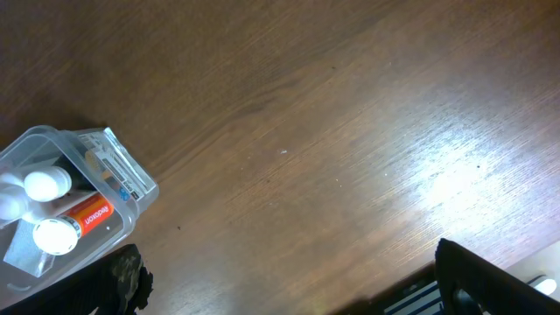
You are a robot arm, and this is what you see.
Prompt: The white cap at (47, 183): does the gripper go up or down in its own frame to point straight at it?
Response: down

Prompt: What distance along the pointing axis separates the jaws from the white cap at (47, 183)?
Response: 5.7 inches

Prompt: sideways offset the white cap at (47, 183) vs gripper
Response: 8.2 inches left

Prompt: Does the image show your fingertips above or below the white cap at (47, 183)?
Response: below

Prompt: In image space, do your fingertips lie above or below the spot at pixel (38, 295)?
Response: above

